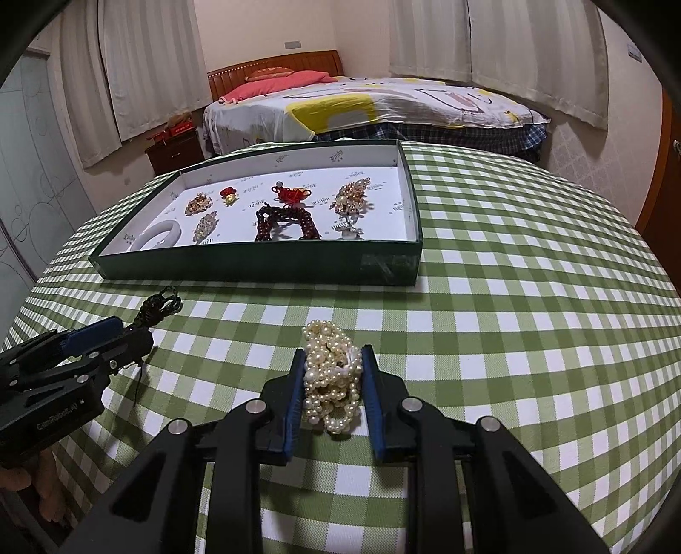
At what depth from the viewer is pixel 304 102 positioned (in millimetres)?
468

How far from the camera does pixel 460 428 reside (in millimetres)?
65

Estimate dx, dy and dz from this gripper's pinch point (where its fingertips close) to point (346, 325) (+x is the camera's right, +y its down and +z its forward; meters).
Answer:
(0.007, -0.018, 0.016)

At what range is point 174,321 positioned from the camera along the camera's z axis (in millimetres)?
164

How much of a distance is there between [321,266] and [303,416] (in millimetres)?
86

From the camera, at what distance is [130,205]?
389mm

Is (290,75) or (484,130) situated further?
(290,75)

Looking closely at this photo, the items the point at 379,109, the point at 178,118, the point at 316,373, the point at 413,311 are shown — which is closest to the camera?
the point at 316,373

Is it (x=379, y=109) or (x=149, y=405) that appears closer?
(x=149, y=405)

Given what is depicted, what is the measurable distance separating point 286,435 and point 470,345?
107mm

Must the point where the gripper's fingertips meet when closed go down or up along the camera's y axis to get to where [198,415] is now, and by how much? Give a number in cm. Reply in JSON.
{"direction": "down", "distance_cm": 2.9}

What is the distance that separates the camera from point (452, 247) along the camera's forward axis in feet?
0.593

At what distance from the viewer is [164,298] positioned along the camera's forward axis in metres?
0.180

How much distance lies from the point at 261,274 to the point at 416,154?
0.904 feet

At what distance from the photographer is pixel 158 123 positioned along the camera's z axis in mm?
1562

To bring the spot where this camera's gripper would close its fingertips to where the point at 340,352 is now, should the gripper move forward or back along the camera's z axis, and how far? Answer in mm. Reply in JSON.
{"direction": "back", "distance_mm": 20}

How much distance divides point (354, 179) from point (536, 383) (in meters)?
0.259

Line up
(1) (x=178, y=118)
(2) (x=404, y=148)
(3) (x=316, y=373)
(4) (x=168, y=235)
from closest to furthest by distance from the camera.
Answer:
1. (3) (x=316, y=373)
2. (4) (x=168, y=235)
3. (2) (x=404, y=148)
4. (1) (x=178, y=118)

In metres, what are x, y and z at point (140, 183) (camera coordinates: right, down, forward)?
(-1.844, -1.054, 1.849)

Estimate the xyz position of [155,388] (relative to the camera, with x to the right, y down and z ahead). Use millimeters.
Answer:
(-110, 60, 127)

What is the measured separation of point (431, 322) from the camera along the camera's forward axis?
14.0 cm

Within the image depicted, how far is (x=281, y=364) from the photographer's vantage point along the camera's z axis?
134 mm

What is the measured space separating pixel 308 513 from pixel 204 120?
2559mm

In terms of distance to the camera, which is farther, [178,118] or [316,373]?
[178,118]

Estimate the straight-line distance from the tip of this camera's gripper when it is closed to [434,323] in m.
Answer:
0.061

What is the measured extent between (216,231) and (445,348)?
0.223 metres

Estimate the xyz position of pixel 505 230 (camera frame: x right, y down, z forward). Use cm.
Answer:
(15.5, -5.5, 19.0)
